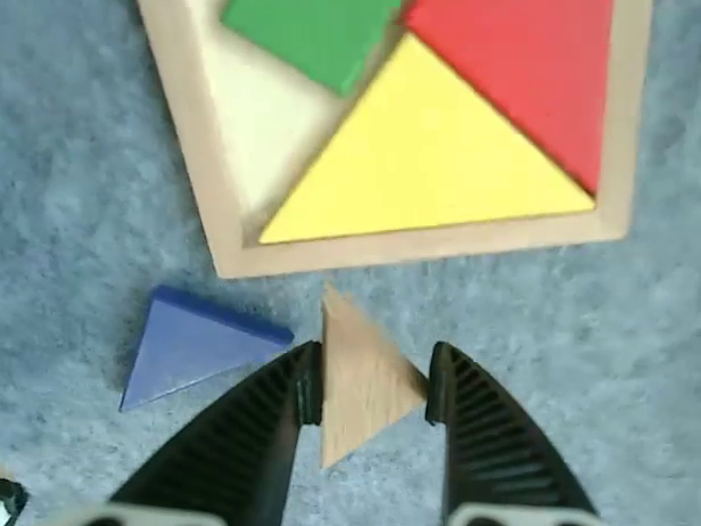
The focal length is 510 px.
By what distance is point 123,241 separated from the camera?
0.532 feet

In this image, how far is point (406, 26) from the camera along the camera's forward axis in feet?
0.411

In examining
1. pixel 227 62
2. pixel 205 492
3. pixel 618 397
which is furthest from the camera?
pixel 618 397

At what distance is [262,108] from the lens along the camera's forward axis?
138 millimetres

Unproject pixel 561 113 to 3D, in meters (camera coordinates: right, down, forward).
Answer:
(0.054, -0.038, 0.131)

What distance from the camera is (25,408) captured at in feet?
0.622

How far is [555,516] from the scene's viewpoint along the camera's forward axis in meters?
0.073

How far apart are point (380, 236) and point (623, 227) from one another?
69 mm

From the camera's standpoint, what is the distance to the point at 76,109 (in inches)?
5.71

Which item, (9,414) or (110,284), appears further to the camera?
(9,414)

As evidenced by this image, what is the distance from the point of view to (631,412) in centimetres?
18.5

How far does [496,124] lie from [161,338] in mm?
120

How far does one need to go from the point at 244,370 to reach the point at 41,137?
9.6cm

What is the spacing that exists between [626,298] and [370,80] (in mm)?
108

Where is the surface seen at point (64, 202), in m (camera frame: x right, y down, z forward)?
(-0.087, -0.018, 0.157)

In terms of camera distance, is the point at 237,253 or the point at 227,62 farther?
the point at 237,253

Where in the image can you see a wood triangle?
(363, 389)

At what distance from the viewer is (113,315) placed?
0.571 feet
